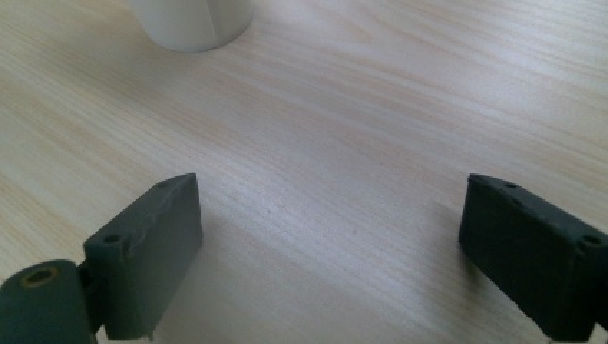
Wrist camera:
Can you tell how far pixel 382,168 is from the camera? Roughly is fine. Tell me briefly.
Close to 12 centimetres.
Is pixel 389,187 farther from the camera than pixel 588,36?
No
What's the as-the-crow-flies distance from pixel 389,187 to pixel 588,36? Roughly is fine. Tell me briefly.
I'd say 14 centimetres.
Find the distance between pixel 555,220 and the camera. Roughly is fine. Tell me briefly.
The camera is 6 centimetres from pixel 555,220.
